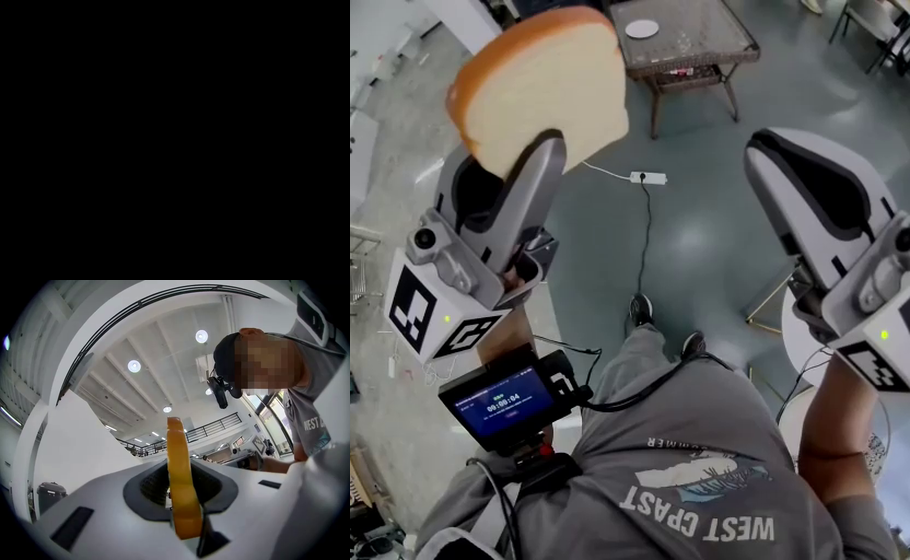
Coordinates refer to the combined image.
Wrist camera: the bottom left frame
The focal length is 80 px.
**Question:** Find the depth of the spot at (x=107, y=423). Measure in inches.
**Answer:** 237.4 inches

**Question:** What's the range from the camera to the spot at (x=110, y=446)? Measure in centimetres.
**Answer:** 245.7 centimetres

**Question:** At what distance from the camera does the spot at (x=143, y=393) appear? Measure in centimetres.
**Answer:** 538.3 centimetres

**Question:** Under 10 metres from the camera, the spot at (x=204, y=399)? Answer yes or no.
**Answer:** yes

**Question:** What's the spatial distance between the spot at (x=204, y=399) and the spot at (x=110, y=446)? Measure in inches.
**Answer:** 266.3 inches

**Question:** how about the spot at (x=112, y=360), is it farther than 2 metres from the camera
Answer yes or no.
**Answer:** yes

